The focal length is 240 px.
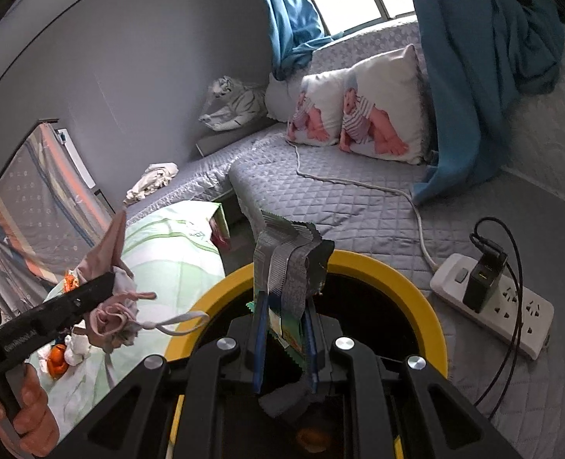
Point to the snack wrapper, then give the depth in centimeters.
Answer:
(285, 272), 10.6 centimeters

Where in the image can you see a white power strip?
(494,320)

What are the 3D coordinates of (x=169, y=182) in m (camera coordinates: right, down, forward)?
(-0.834, -0.350, 1.610)

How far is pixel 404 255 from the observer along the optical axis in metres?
0.345

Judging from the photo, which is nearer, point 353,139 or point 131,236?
point 131,236

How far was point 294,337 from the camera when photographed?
0.106m

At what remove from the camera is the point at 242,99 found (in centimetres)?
183.9

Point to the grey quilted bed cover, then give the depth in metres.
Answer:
(324, 194), 0.603 metres

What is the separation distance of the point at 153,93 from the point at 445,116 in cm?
225.2

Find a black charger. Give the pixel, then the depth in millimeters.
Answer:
(483,276), 180 millimeters

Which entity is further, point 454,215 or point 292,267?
point 454,215

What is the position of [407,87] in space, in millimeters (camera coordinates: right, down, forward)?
(364, -422, 536)

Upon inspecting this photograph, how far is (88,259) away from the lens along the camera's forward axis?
0.136m

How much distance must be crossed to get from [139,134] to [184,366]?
2371mm

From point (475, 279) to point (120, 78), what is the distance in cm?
261.1

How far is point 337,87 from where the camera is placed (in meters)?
0.867

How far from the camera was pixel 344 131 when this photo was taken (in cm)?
81.3

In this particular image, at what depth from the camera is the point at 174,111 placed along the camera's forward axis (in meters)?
1.851

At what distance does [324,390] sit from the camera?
0.064m

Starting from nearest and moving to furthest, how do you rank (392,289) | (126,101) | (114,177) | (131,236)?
(392,289)
(131,236)
(126,101)
(114,177)

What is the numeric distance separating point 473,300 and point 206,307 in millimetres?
313
